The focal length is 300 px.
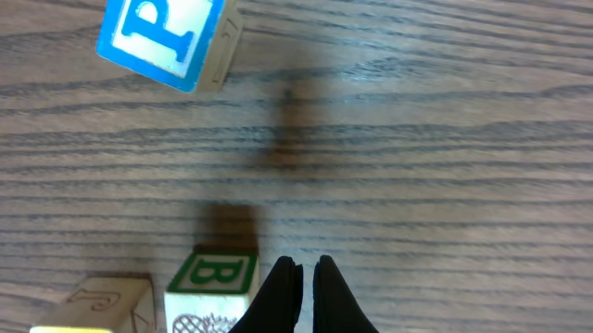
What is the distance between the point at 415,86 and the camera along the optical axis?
115 mm

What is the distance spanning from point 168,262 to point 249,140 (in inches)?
2.62

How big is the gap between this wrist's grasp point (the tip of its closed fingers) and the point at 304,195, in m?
0.04

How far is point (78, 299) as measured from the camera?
0.12 m

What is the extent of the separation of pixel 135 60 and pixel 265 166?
0.06 meters

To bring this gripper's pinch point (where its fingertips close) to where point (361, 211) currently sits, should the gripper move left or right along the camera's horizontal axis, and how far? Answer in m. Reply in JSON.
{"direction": "right", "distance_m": 0.028}

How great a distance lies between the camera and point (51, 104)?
117mm

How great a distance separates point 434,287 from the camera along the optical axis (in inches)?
5.32

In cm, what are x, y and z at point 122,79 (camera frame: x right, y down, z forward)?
(-6.7, -3.4, 11.5)

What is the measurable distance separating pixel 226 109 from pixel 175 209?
1.88 inches

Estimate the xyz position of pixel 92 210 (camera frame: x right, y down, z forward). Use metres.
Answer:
(-0.087, 0.018, 0.127)

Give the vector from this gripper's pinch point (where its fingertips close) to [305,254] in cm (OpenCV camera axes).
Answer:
(0.5, 0.5, 3.6)

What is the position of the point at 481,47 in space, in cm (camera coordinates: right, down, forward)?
(6.9, -4.5, 11.2)

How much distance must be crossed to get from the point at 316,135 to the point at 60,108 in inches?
3.98

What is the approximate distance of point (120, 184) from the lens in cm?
12.4

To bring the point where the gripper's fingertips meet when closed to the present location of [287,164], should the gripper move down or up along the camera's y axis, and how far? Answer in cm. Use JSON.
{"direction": "up", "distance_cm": 3.5}

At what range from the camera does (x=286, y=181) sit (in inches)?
4.88

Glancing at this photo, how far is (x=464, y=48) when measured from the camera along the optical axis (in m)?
0.11

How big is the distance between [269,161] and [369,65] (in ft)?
0.18

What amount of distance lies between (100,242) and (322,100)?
114 mm

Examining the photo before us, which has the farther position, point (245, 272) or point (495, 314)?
point (495, 314)

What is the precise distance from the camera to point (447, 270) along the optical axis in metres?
0.13

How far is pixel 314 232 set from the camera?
12.9 centimetres

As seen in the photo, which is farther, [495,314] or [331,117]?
[495,314]
